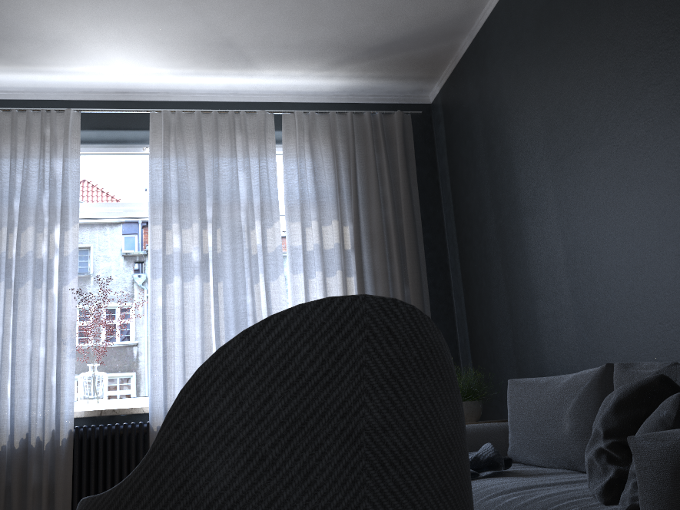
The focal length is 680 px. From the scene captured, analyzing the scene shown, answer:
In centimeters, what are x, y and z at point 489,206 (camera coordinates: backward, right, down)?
(-415, 91, -29)

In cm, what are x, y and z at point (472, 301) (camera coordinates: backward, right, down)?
(-447, 86, 30)

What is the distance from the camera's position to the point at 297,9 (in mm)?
3958

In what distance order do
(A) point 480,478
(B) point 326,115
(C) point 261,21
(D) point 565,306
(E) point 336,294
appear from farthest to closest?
(B) point 326,115 → (E) point 336,294 → (C) point 261,21 → (D) point 565,306 → (A) point 480,478

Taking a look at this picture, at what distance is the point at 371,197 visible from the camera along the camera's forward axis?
4.68m

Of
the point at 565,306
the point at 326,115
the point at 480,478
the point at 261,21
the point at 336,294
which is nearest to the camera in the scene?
the point at 480,478

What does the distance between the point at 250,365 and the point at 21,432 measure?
365 centimetres

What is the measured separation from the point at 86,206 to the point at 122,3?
1516mm

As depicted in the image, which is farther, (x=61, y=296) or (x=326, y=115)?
(x=326, y=115)

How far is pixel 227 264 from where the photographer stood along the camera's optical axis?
440cm

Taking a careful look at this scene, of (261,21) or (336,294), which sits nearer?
(261,21)

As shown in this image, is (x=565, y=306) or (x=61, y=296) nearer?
(x=565, y=306)

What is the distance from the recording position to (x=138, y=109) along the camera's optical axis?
4548mm

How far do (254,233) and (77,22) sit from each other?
162cm

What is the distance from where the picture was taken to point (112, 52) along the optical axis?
4243 millimetres

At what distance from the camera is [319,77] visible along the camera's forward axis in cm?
474

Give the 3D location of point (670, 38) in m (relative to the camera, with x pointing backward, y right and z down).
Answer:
(-2.51, 1.21, -0.79)

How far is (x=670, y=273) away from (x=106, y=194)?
3666 mm

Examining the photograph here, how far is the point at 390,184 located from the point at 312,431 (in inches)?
155

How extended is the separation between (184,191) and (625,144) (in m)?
2.73

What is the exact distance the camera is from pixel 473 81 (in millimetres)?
4337

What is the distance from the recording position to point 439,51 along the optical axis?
4542 millimetres

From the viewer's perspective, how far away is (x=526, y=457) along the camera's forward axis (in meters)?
2.87
